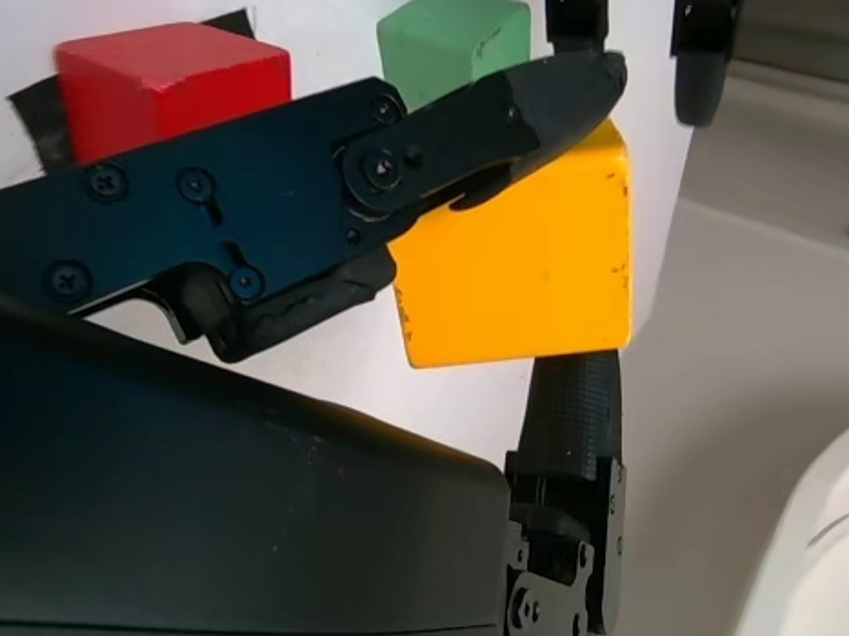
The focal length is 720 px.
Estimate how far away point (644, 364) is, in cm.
117.0
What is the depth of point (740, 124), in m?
2.232
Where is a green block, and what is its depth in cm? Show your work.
Position in the image: (455, 35)
Opposite edges: (382, 65), (524, 4)
Size in the image = √((524 − 382)² + (65 − 4)²) = 155 px
True size ≈ 6.7 cm
Distance = focal length × true size / size in the image = 720 × 6.7 / 155 = 31.1 cm
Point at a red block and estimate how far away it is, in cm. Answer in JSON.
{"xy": [139, 88], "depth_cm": 17.4}
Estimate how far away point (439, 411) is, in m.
0.535
